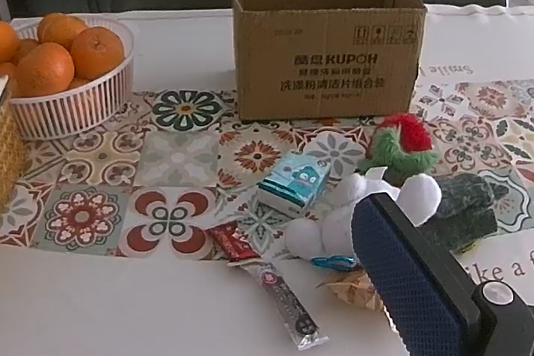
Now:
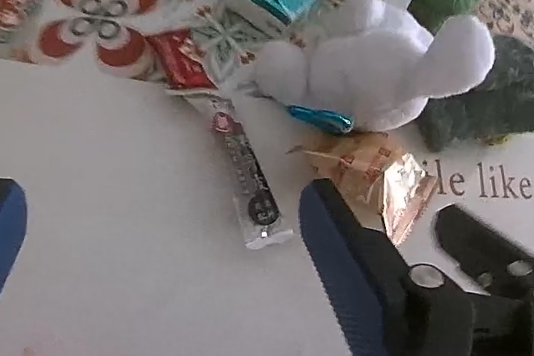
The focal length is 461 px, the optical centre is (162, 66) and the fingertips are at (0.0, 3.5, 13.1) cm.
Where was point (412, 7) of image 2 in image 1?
[386, 176]
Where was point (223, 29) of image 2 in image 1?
[258, 218]
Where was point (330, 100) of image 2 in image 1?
[338, 250]
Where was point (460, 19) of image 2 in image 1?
[413, 177]
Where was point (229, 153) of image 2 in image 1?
[277, 296]
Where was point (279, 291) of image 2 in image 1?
out of view
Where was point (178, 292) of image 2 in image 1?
out of view
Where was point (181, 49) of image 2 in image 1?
[233, 235]
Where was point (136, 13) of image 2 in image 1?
[195, 215]
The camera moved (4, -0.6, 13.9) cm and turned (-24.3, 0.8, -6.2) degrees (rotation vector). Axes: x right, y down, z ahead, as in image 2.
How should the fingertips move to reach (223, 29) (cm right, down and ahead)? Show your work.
Same point in image 1: (258, 218)
Lens distortion: too large to triangulate
Depth by eye ~ 32.9 cm
Right of the camera = (x - centre x) * depth / focal length = (223 - 162) * 32.9 / 461 = 4.4 cm
Down from the camera = (y - centre y) * depth / focal length = (29 - 66) * 32.9 / 461 = -2.6 cm
From the fingertips = (right, down, depth) - fingertips = (4.4, -2.6, 32.9) - (0.0, 3.5, 13.1) = (4.4, -6.1, 19.8) cm
Between the fingers? no
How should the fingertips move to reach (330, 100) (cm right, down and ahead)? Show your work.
Same point in image 1: (338, 250)
Lens distortion: too large to triangulate
Depth by eye ~ 24.8 cm
Right of the camera ~ 9.5 cm
Down from the camera ~ 2.0 cm
From the fingertips = (right, down, depth) - fingertips = (9.5, 2.0, 24.8) - (0.0, 3.5, 13.1) = (9.5, -1.5, 11.7) cm
Between the fingers? no
